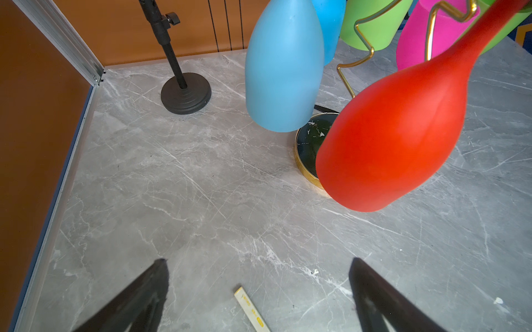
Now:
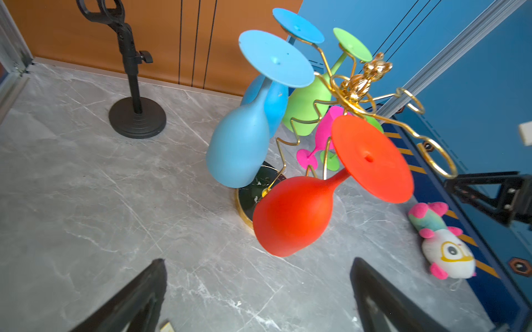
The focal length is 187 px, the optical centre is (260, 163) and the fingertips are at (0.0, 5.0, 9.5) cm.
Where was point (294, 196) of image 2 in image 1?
[380, 107]
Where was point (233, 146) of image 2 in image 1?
[271, 63]
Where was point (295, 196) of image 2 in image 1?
[382, 106]
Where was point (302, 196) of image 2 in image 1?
[395, 99]
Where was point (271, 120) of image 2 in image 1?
[325, 29]
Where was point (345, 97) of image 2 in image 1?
out of view
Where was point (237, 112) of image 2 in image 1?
[268, 10]
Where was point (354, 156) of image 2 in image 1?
out of view
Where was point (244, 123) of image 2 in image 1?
[279, 18]
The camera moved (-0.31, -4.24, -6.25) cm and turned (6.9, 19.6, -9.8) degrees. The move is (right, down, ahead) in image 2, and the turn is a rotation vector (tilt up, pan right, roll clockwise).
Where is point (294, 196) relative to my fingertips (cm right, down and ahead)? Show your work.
In image 1: (380, 107)
Lens distortion: small
Corrected for the turn = (380, 107) rotated by (-6.9, -19.6, 9.8) degrees = (307, 150)
Parallax in y = 150 - 196 = -46 px
Pixels from centre = 150 - 163 = -13 px
Depth = (focal length * move down - pixels from centre * move ahead) / parallax = (187 * (-4.24) - (-13) * (-6.25)) / (-46) = (-792.88 - 81.25) / (-46) = -874.13 / (-46) = 19.0 cm
Right of the camera ≈ 3.5 cm
Down from the camera ≈ 3.2 cm
Offset = (right, down, depth) - fingertips = (3.5, 3.2, 19.0) - (0.0, 5.0, 9.5) = (3.5, -1.8, 9.5) cm
If I closed now, would that point be between the fingertips? no
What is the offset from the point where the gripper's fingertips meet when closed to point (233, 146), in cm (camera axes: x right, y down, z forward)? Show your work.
In image 1: (271, 63)
Lens distortion: small
Corrected for the turn = (271, 63) rotated by (-6.9, -19.6, 9.8) degrees = (222, 86)
Parallax in y = 86 - 146 = -60 px
Pixels from centre = 86 - 163 = -77 px
Depth = (focal length * move down - pixels from centre * move ahead) / parallax = (187 * (-4.24) - (-77) * (-6.25)) / (-60) = (-792.88 - 481.25) / (-60) = -1274.13 / (-60) = 21.2 cm
Right of the camera ≈ -3.1 cm
Down from the camera ≈ -1.7 cm
Offset = (right, down, depth) - fingertips = (-3.1, -1.7, 21.2) - (0.0, 5.0, 9.5) = (-3.1, -6.7, 11.7) cm
If I closed now, would that point be between the fingertips? no
